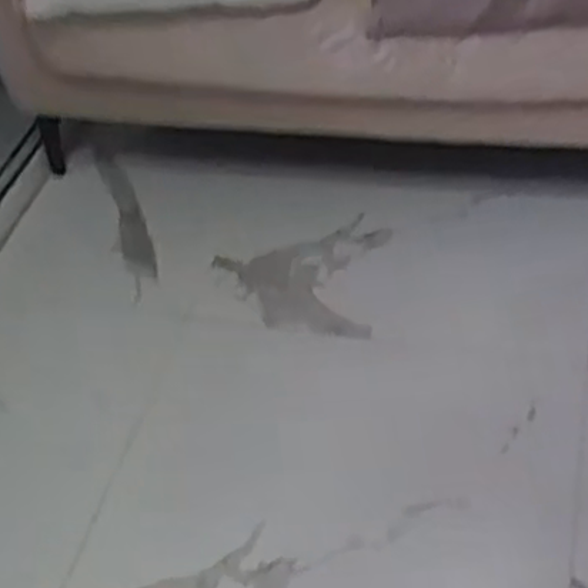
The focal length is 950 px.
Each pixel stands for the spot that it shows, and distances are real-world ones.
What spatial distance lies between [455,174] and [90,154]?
0.693 m

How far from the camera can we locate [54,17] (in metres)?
1.243

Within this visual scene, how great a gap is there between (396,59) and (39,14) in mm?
477

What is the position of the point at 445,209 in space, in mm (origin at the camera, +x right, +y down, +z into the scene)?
(252, -141, 1563)

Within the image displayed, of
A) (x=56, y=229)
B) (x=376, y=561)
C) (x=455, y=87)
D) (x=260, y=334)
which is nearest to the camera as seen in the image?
(x=376, y=561)

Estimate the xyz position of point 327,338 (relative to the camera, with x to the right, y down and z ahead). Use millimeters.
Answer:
(51, 68, 1436)

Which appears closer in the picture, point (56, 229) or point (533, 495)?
point (533, 495)

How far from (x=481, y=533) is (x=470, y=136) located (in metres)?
0.557

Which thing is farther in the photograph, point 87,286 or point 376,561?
point 87,286

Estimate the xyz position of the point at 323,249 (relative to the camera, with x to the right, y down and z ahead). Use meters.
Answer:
(0.048, -0.074, 1.554)

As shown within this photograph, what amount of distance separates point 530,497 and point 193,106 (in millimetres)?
735

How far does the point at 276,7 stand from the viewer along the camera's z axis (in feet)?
3.952

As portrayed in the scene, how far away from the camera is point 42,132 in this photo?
1.669 metres

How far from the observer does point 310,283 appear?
1498 millimetres

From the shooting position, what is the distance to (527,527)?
1.147 metres

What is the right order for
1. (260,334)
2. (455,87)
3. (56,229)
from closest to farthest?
(455,87), (260,334), (56,229)

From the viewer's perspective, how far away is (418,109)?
1299mm

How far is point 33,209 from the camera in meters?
1.623

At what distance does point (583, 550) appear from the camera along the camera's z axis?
44.73 inches

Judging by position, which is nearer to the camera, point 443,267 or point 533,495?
point 533,495

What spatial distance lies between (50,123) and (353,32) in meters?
0.675

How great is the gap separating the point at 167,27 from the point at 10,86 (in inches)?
15.10

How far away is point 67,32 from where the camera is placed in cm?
127.5
